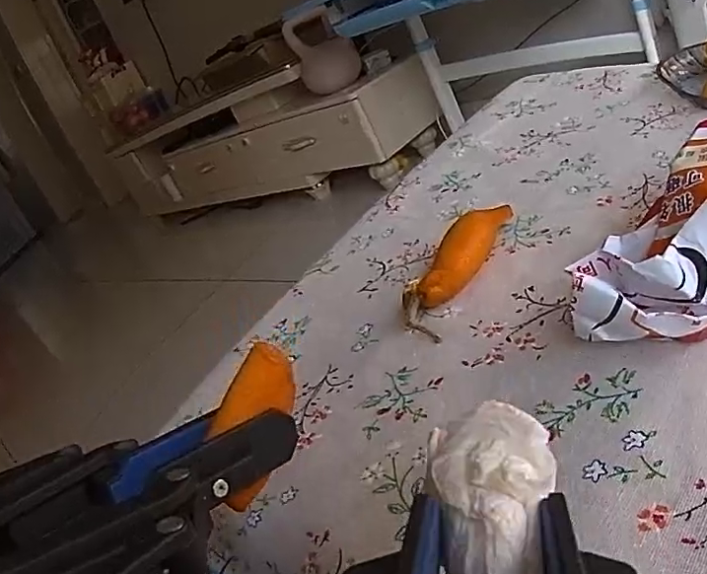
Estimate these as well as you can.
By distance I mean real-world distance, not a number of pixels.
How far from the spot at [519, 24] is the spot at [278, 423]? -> 152 cm
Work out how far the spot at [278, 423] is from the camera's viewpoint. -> 19 cm
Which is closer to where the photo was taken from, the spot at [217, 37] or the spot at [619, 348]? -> the spot at [619, 348]
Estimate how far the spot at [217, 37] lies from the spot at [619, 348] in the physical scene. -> 238 cm
